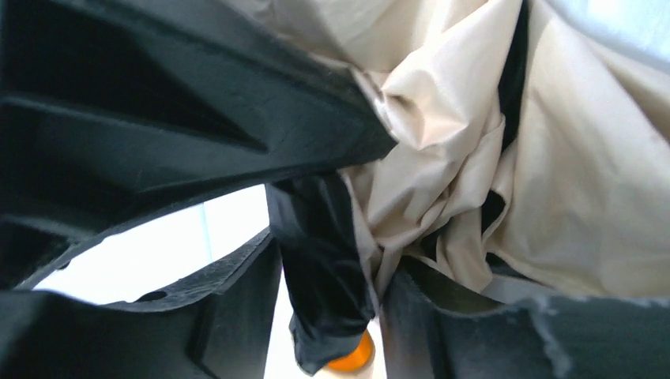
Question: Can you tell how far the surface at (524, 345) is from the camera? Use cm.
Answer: 3.2

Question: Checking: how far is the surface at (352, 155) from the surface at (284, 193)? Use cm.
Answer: 2.4

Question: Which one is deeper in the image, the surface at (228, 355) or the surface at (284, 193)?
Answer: surface at (284, 193)

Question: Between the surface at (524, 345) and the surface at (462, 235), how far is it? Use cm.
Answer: 6.8

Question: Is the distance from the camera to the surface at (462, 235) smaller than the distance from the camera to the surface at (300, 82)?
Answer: No

